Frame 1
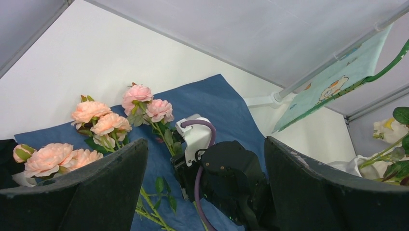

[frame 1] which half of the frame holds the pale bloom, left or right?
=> left
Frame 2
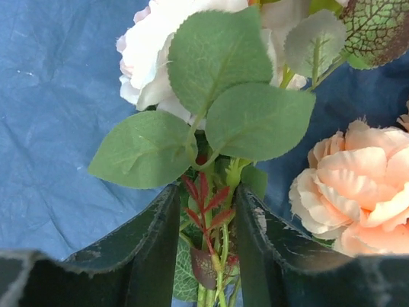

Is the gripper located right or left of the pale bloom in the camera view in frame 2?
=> left
